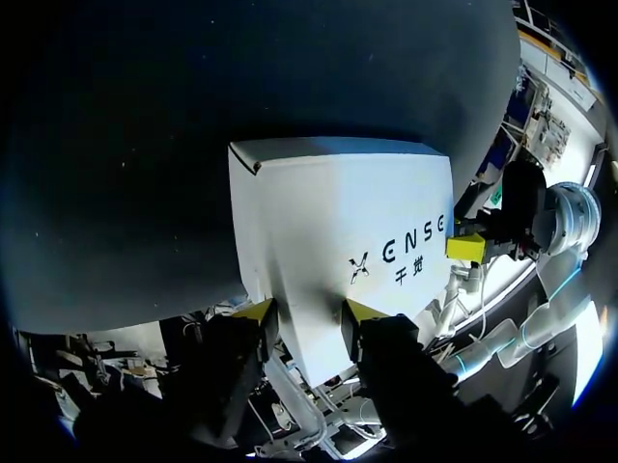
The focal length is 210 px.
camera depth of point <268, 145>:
4 in.
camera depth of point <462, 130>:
9 in.
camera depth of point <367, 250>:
4 in.
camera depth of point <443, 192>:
6 in.
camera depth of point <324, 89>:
4 in.
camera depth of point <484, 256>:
5 in.
